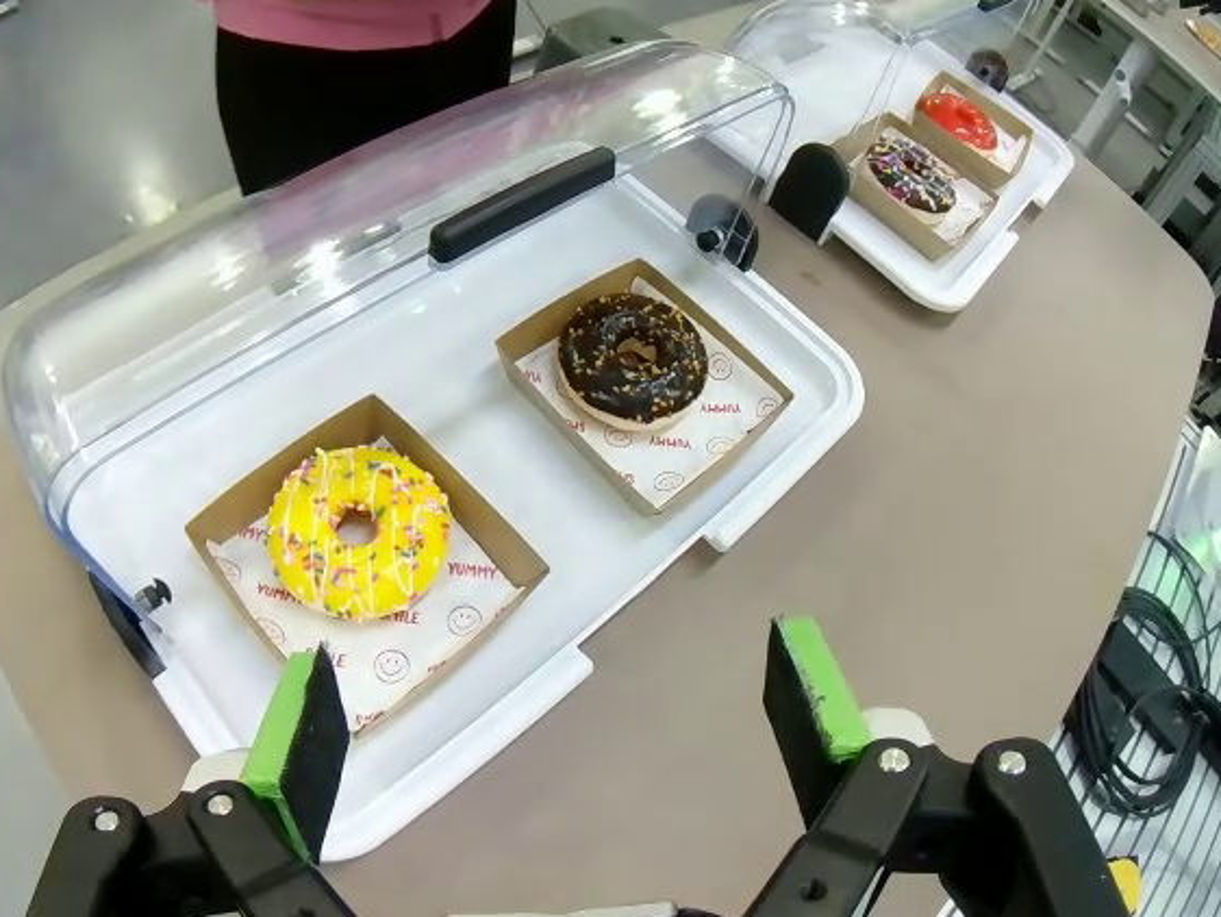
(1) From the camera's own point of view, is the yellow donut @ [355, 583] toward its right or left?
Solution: left
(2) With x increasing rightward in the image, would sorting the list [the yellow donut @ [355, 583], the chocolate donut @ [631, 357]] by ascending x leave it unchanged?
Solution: yes
